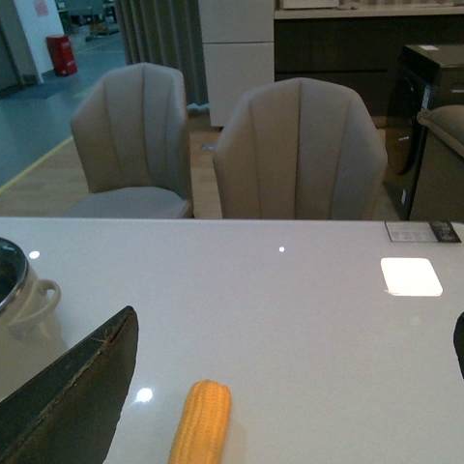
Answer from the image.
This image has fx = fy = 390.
The gap between the jaw tips and the pot at (7, 326) is about 41.0 cm.
Measured at the fingertips, my distance to the corn at (202, 427) is 33.4 cm.
